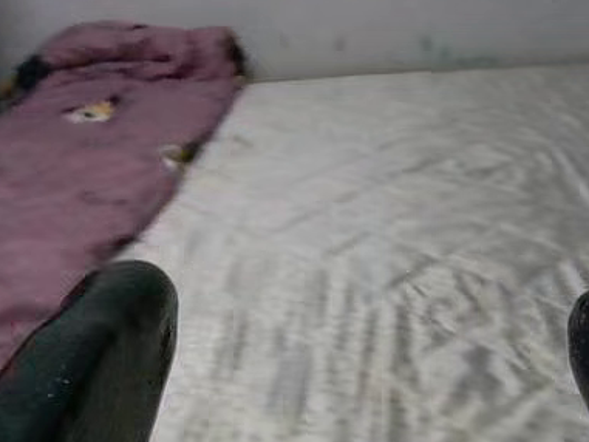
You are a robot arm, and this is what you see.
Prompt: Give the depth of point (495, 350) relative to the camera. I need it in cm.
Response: 52 cm.

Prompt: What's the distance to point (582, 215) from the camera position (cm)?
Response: 71 cm.

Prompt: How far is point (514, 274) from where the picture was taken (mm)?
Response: 620 mm.

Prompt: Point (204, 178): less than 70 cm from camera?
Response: Nope.

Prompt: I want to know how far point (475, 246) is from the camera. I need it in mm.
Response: 678 mm.

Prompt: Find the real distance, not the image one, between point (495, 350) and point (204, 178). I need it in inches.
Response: 21 in.

